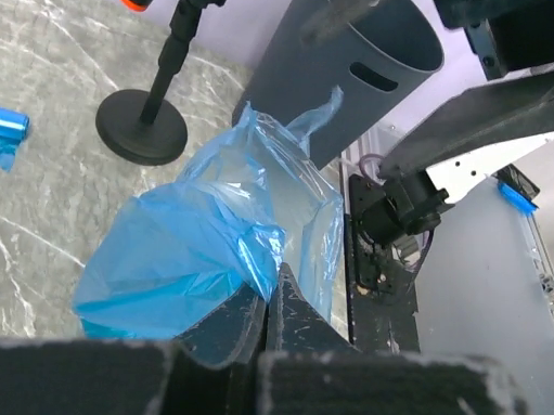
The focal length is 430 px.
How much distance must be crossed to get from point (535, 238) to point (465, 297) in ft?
1.190

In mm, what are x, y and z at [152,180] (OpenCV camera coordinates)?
(-147, -32, 509)

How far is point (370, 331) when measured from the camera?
0.556 meters

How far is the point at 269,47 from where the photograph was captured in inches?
21.02

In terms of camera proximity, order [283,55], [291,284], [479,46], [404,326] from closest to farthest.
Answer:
[291,284] < [479,46] < [283,55] < [404,326]

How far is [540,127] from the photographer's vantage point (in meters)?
0.155

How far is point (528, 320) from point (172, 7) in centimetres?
81.0

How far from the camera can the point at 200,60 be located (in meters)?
0.665

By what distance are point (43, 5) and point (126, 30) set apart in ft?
0.336

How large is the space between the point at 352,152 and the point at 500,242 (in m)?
0.376

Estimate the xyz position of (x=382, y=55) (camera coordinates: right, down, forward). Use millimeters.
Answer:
(106, -153, 428)

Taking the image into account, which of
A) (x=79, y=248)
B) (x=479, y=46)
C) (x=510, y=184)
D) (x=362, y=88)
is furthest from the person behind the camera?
(x=510, y=184)

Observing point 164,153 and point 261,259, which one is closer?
point 261,259

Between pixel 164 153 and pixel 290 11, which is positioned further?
pixel 164 153

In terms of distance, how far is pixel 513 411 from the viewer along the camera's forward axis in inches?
1.20

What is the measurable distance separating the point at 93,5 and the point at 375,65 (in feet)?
1.376

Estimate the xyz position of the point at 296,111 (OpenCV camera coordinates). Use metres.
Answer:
(0.024, -0.117, 0.518)

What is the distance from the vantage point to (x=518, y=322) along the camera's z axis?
29.01 inches

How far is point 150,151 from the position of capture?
0.514 metres

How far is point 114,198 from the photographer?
472 millimetres

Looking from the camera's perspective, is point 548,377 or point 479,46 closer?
point 479,46

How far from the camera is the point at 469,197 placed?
869mm

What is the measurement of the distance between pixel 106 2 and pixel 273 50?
28.4 centimetres
